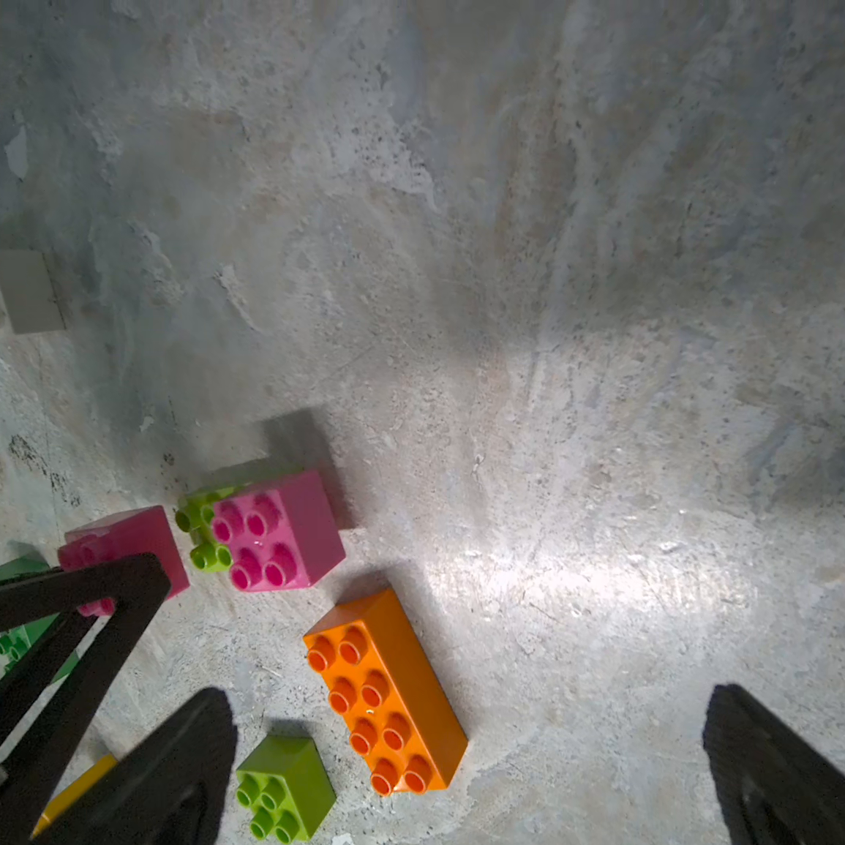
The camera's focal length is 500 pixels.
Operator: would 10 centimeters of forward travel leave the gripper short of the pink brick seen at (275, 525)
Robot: no
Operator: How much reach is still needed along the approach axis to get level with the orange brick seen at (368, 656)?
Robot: 5.8 centimeters
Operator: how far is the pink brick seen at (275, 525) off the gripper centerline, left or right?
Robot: 6.0 centimeters left
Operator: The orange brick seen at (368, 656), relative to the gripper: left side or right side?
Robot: left
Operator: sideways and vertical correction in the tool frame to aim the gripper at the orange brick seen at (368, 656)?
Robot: 3.3 centimeters left, 5.3 centimeters down
